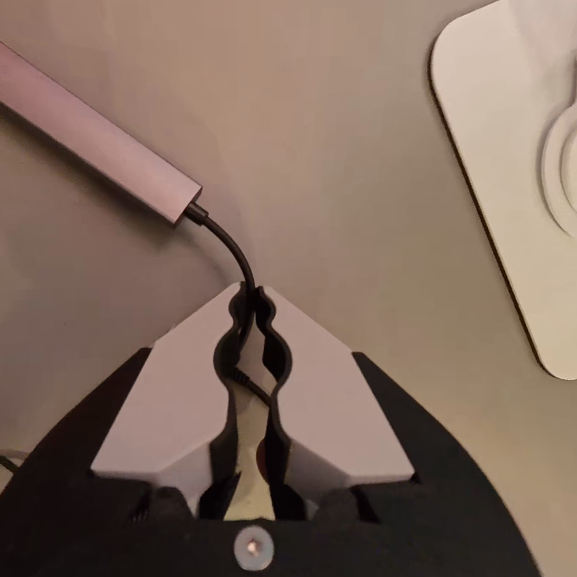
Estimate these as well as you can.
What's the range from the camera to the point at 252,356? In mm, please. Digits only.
159
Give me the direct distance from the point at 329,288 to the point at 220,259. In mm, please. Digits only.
59
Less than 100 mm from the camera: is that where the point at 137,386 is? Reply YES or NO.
YES
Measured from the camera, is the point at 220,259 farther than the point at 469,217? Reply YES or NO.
NO
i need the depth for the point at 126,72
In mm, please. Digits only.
147
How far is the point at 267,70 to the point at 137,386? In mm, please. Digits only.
161
